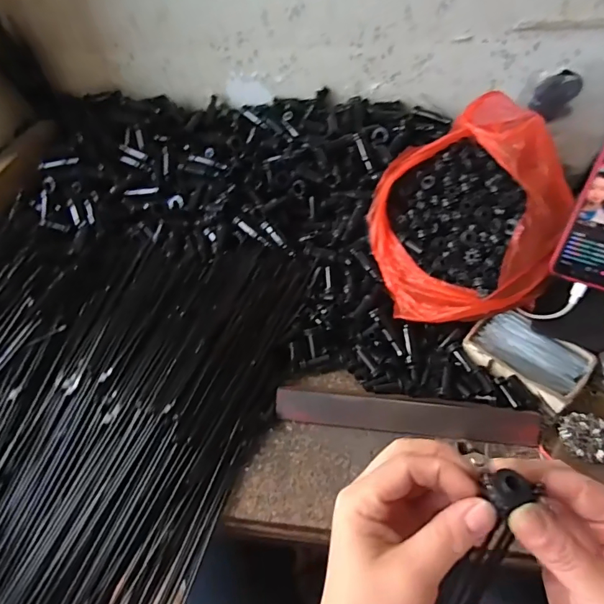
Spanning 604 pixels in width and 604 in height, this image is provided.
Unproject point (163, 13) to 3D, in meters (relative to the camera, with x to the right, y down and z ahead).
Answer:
(-0.226, -0.471, 0.718)

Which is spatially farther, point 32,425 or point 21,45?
point 21,45

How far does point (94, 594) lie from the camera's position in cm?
39.6

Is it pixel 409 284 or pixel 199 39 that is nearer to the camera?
pixel 409 284

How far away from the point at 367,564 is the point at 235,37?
77.7 centimetres

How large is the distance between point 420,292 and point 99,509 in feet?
1.39

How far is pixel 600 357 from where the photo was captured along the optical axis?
523 mm

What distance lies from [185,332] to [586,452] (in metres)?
0.46

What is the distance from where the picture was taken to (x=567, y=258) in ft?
1.62

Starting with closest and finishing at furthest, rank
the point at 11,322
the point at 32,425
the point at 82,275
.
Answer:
the point at 32,425 < the point at 11,322 < the point at 82,275

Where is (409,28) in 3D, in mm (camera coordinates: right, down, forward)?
(168, -428, 687)

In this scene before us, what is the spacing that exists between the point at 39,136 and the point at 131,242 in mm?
330

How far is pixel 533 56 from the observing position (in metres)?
0.70

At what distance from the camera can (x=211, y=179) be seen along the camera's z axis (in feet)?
2.38

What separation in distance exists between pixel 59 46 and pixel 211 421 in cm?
71.8

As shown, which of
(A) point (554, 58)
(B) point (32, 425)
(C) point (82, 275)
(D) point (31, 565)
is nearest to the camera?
(D) point (31, 565)

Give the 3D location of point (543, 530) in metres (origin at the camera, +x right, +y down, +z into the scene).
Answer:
(0.114, 0.108, 0.207)

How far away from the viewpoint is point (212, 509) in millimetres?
451

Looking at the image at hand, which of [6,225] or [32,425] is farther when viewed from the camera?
[6,225]

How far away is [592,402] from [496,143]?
322mm

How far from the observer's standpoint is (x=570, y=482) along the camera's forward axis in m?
0.22

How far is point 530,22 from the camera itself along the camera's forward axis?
2.195 ft

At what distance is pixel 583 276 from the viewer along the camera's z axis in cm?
49.3
